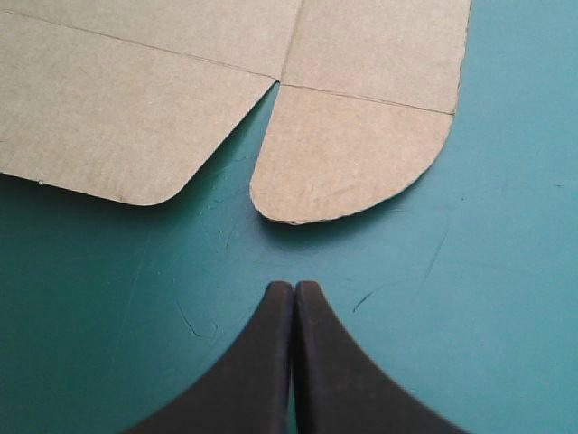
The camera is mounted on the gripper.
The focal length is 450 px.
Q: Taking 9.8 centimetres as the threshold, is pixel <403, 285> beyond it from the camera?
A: Yep
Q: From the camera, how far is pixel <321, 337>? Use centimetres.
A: The camera is 8.9 centimetres from pixel <321, 337>.
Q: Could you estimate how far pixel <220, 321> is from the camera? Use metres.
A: Around 0.202 metres.
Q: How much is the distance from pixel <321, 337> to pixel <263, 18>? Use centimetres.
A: approx 19.8 centimetres
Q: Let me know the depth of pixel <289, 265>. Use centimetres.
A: Pixel <289, 265> sits about 21.0 centimetres away.
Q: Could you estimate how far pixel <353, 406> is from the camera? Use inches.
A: Approximately 2.6 inches.
